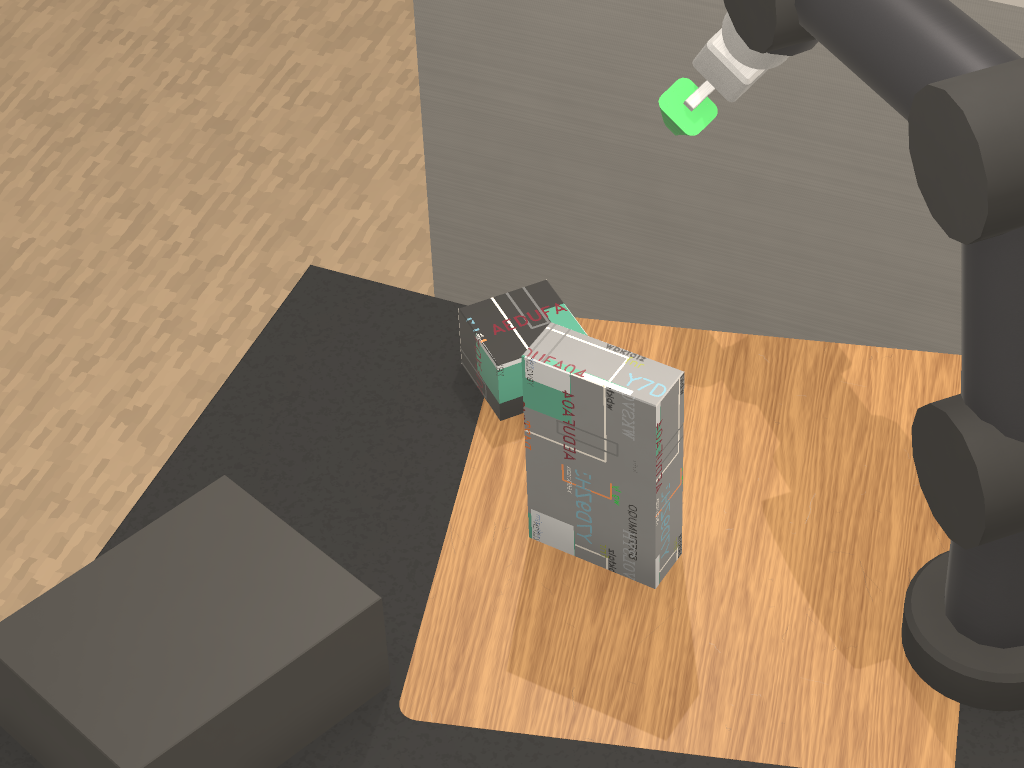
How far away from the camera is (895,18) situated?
5.017ft

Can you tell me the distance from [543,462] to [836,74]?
1.409 feet

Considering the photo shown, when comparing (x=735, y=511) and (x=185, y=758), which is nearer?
(x=185, y=758)

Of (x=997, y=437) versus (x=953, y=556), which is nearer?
(x=997, y=437)

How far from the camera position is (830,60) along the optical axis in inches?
76.50

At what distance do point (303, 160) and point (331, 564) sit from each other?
6.294 feet

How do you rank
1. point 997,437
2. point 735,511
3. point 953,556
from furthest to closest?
point 735,511 → point 953,556 → point 997,437

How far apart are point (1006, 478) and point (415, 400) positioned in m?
0.500

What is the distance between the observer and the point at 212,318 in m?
3.284

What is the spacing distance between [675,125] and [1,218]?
1.804m

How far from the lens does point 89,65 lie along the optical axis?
3683 mm

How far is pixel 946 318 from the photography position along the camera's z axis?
206.1 cm

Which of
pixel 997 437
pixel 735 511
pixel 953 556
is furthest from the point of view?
pixel 735 511

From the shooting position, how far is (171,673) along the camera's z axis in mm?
1582

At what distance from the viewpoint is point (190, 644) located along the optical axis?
159.9 cm

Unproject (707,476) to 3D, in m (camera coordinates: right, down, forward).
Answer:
(0.134, 0.063, 1.804)

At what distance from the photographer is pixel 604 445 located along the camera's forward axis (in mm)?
1665

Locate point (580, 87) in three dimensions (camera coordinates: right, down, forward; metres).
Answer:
(0.054, -0.232, 2.058)

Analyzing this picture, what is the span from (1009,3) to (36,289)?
5.809ft

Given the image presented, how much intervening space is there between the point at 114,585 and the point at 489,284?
26.82 inches

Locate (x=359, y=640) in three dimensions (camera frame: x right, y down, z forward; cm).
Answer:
(-9.4, 15.8, 162.8)

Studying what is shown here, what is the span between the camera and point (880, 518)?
5.807 feet

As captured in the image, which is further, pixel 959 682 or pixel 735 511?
pixel 735 511
